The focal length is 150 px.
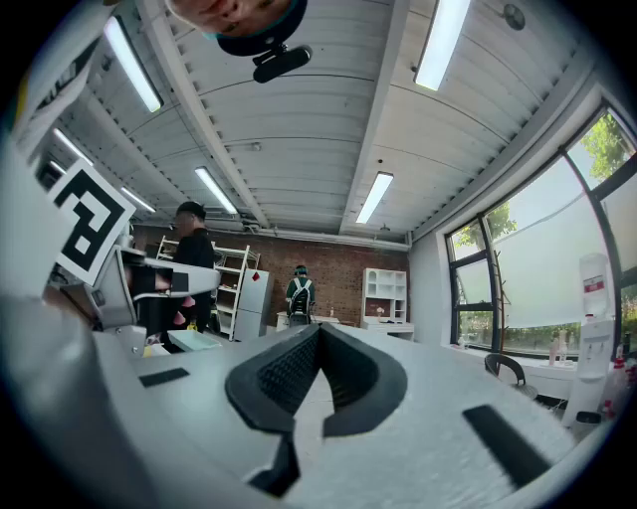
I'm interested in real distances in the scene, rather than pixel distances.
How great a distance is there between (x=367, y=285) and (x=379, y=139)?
2736mm

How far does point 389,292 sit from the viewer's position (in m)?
3.171

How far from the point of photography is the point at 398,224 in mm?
3168

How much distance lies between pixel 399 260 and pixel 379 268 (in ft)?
2.036

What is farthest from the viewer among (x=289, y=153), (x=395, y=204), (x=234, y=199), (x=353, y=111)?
(x=234, y=199)

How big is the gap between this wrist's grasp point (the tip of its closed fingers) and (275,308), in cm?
361.5

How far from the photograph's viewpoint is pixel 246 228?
12.137 feet

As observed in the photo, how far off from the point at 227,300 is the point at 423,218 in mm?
4898

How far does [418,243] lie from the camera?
3.291 m

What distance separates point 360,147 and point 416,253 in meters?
2.895

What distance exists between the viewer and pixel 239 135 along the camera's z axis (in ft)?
5.140

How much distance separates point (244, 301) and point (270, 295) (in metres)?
0.593

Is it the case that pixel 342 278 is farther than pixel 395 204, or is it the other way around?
pixel 342 278

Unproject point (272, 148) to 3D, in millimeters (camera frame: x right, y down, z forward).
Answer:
(-658, -1400, 1782)

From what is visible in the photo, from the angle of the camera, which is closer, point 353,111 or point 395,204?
point 353,111

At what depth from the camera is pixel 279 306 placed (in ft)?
10.900

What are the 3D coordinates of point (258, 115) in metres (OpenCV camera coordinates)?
(-0.721, -1.570, 1.324)

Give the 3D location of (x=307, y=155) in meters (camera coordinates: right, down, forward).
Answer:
(-0.180, -1.309, 1.867)

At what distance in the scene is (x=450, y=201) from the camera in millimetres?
2128

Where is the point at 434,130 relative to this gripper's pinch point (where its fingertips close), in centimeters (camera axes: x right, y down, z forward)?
(129.7, -140.4, 106.2)

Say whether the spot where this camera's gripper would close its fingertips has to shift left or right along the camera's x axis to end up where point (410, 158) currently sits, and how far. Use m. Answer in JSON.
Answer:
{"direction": "right", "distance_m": 1.196}

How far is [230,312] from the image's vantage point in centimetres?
269.5

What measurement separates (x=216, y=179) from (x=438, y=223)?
4419 mm

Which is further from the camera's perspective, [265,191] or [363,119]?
[265,191]

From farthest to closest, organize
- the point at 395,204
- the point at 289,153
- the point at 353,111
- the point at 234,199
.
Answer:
the point at 234,199 > the point at 395,204 > the point at 289,153 > the point at 353,111

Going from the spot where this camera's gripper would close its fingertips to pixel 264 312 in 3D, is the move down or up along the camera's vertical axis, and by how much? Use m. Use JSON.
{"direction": "down", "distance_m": 1.248}

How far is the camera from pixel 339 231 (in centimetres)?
350.0
